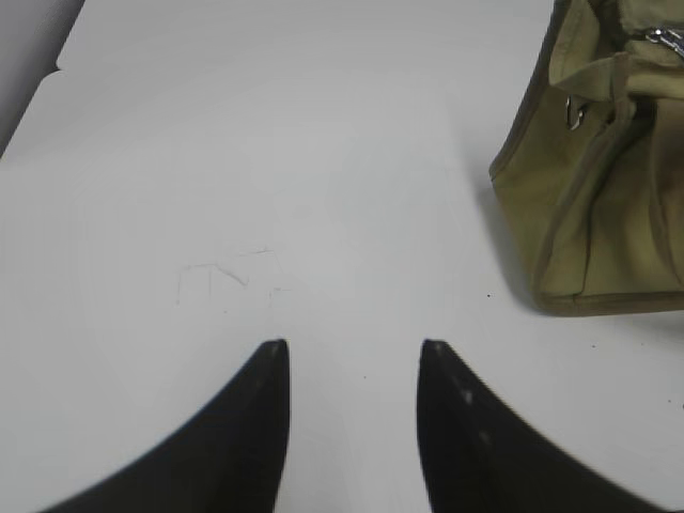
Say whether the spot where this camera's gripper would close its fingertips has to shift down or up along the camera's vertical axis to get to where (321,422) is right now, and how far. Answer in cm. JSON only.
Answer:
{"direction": "down", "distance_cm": 9.1}

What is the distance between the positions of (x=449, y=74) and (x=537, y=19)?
0.190 meters

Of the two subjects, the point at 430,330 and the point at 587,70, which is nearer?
the point at 587,70

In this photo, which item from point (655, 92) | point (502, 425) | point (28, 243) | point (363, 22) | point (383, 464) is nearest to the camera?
point (502, 425)

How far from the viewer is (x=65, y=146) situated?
567mm

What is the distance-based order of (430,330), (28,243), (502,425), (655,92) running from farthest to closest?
(28,243) → (430,330) → (655,92) → (502,425)

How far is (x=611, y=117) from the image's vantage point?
0.945 ft

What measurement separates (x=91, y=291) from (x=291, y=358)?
0.596 ft

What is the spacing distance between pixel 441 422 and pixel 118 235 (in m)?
0.444

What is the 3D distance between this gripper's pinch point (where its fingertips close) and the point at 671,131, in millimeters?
248

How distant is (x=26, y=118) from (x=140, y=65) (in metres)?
0.150

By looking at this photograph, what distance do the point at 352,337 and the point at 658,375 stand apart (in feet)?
0.727

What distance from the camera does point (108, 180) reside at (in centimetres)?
53.0

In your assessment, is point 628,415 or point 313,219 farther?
point 313,219

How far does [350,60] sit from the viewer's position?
67.3cm

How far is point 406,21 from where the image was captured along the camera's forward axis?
737mm

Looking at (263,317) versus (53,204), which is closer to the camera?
(263,317)

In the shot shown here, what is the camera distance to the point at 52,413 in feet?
1.215

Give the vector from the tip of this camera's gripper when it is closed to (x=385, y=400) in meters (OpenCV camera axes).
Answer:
(0.028, 0.078, 0.252)

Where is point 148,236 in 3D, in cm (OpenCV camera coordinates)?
(-17.6, -0.2, 47.8)

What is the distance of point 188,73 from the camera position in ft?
2.166

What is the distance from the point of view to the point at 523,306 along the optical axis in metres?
0.421

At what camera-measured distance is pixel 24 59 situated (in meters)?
0.654

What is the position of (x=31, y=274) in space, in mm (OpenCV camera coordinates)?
(-265, 30, 453)

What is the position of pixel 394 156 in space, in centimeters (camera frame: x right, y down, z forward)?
(5.5, -8.6, 54.6)

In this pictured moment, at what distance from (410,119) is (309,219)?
7.36 inches

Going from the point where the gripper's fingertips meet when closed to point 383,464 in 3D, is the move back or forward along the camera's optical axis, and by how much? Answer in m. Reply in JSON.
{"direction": "forward", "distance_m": 0.223}
